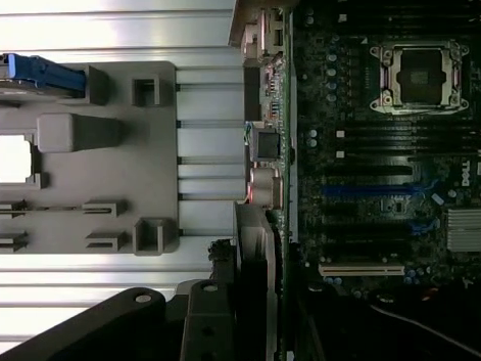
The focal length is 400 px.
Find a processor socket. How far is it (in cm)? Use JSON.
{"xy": [419, 71], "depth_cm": 41.1}
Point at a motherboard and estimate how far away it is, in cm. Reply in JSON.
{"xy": [430, 103], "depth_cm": 41.1}
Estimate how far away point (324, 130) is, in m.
0.417
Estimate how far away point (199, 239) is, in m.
0.444
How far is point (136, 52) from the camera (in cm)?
43.9
